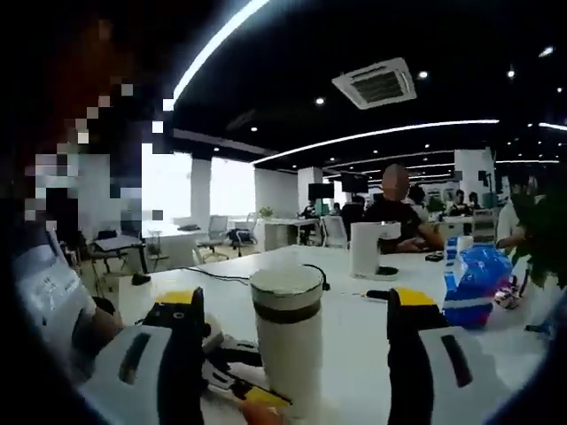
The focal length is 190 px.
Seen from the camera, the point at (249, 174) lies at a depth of 6.11 metres.
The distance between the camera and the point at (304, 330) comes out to 0.13 metres.
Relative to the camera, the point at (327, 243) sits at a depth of 2.72 metres.
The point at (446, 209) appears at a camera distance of 2.45 metres.
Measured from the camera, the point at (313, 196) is 4.46 metres away.
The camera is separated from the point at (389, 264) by 0.79 metres.
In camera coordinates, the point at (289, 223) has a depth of 4.01 metres.
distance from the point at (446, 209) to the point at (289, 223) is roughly 3.17 metres
